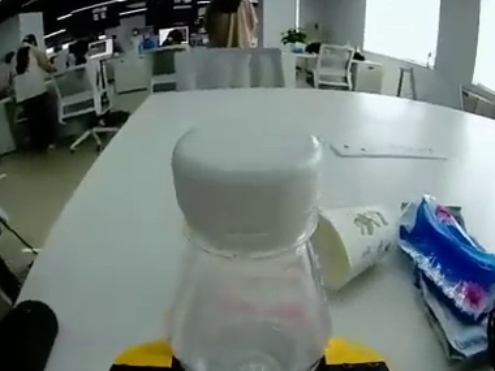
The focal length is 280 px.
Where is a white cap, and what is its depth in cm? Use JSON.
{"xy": [245, 173], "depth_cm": 4.8}
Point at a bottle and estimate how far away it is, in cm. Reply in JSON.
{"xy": [250, 319], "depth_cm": 6.6}
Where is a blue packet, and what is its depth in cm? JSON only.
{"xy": [465, 274], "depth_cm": 20.2}
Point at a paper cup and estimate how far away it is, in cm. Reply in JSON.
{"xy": [352, 238], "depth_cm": 20.4}
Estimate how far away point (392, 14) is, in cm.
273.9
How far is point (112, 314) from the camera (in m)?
0.209
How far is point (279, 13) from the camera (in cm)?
433.6
